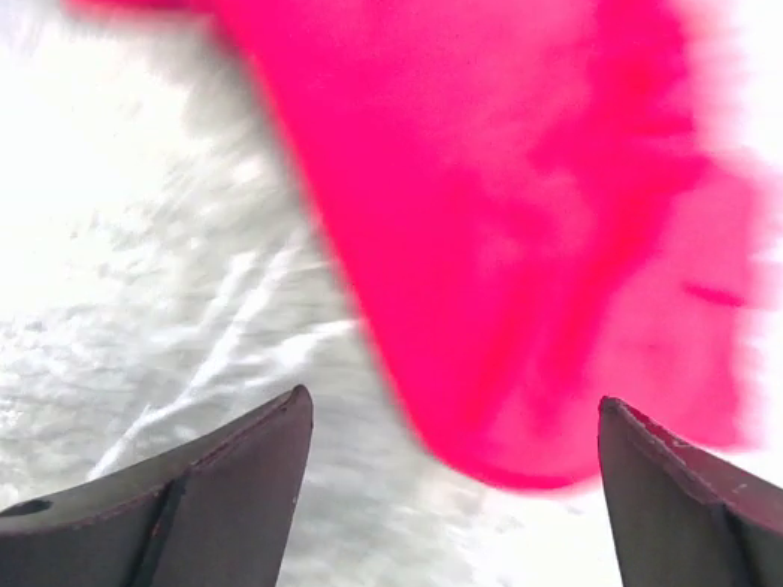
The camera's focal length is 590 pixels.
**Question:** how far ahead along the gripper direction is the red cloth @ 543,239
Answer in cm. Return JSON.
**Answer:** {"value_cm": 16.9}

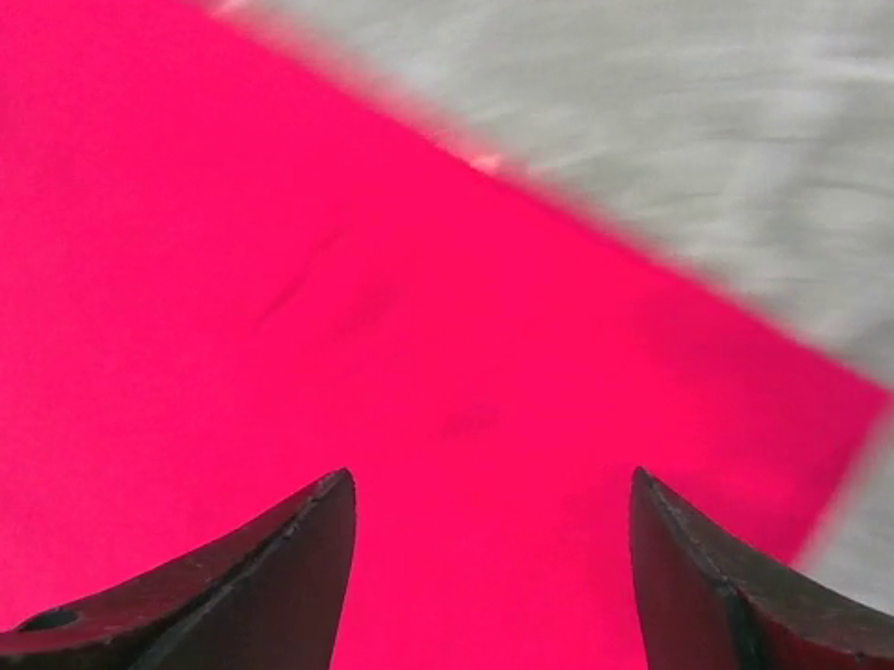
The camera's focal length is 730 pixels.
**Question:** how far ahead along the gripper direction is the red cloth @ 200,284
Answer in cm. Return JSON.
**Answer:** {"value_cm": 12.6}

